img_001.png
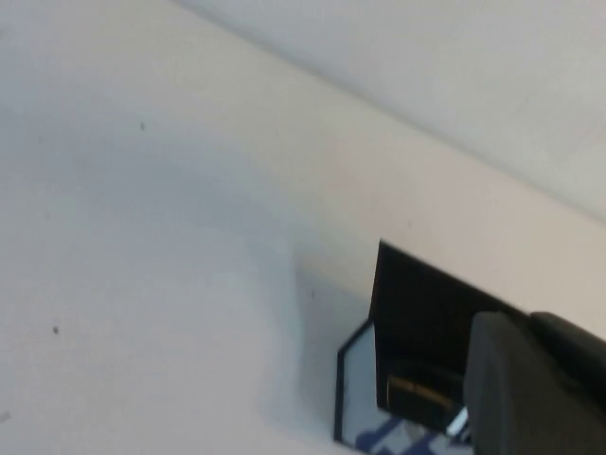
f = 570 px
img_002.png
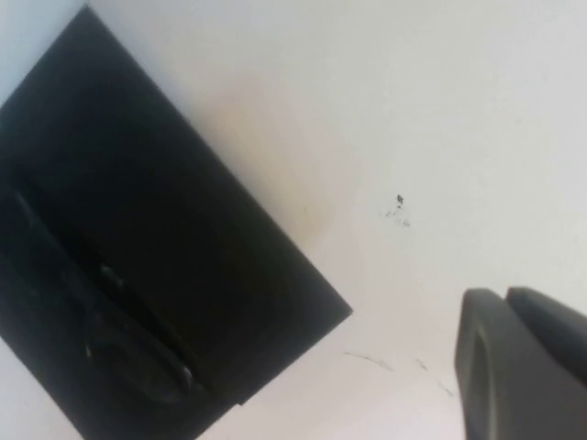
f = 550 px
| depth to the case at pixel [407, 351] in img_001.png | 34 centimetres. |
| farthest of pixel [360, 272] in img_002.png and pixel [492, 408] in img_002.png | Pixel [360, 272] in img_002.png. |
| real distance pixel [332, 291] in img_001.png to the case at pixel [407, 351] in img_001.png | 11 centimetres. |
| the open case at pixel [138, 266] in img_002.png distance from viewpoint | 26 centimetres. |
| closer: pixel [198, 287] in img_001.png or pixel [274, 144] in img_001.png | Pixel [198, 287] in img_001.png. |
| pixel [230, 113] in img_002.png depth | 31 centimetres. |
